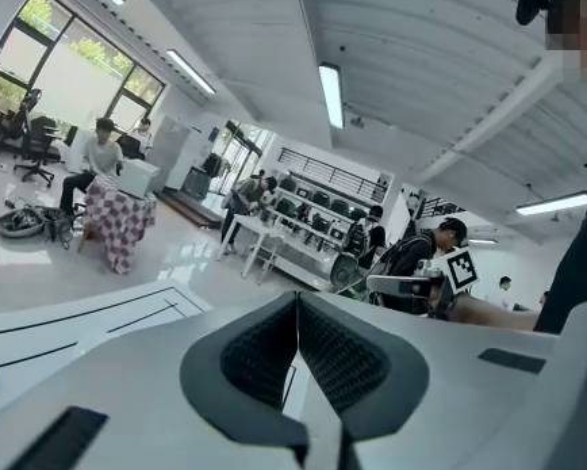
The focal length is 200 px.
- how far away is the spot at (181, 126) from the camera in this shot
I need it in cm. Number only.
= 434.5
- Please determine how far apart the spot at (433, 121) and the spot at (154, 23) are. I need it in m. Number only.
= 4.683
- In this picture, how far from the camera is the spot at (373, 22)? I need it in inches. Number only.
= 44.6
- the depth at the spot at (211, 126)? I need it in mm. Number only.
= 4984
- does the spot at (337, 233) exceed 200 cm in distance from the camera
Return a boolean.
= True
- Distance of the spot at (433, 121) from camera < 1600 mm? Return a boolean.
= False
